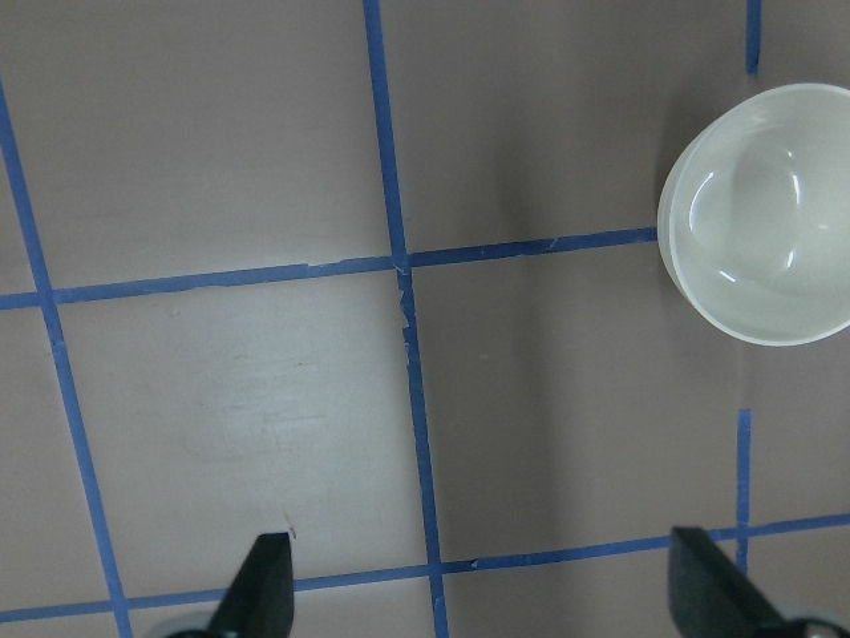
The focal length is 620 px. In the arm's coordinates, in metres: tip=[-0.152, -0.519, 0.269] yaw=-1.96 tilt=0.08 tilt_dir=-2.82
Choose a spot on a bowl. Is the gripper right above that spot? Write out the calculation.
Bowl: at (753, 206)
Going straight down, the gripper lands at: (427, 335)
Offset right in the image ≈ 0.227 m
Offset up in the image ≈ 0.084 m
Image right, in the arm's axes = (cos(yaw), sin(yaw)) = (cos(-1.96), sin(-1.96)) = (-0.379, -0.925)
Image up, in the arm's axes = (-sin(yaw), cos(yaw)) = (0.925, -0.379)
Move = offset right × image right + offset up × image up = 0.227 × (-0.379, -0.925) + 0.084 × (0.925, -0.379) = (-0.008, -0.242) m
Goal = tip + move = (-0.152, -0.519) + (-0.008, -0.242) = (-0.160, -0.761) m
Length of the move = √((-0.008)² + (-0.242)²) = 0.242 m
Lined up (within 0.02 m)? 0.242 ≥ 0.02, so no
